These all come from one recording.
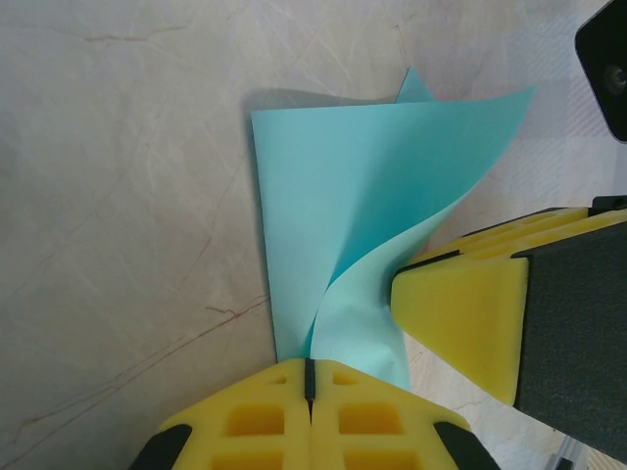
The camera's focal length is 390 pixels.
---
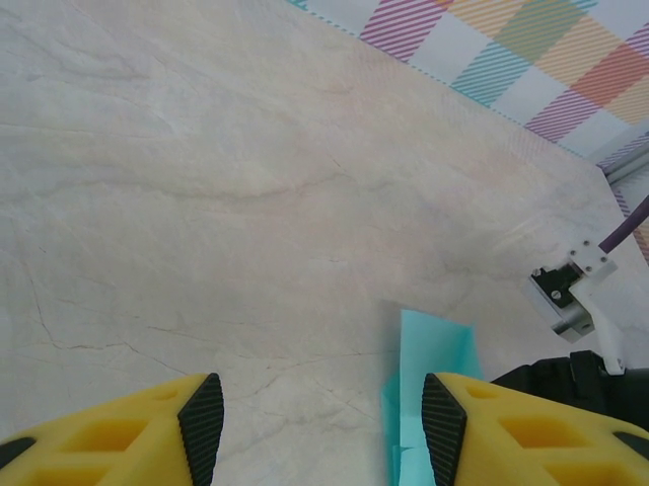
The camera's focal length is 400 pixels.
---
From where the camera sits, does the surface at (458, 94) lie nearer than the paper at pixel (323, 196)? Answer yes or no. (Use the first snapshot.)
No

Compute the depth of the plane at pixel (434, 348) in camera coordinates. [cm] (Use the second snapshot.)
Roughly 33.0 centimetres from the viewpoint.

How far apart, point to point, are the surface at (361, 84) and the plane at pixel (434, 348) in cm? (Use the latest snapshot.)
Somewhere around 33.8 centimetres.

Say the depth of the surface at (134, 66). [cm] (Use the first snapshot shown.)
It's roughly 6.1 centimetres from the lens.

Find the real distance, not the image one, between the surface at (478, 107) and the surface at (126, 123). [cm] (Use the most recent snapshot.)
About 53.3 centimetres apart.

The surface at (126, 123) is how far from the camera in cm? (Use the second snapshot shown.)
Somewhere near 31.2 centimetres.

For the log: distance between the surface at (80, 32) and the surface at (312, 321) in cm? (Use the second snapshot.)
Just about 31.0 centimetres.

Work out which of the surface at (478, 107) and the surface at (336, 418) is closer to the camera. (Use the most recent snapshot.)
The surface at (336, 418) sits closer.

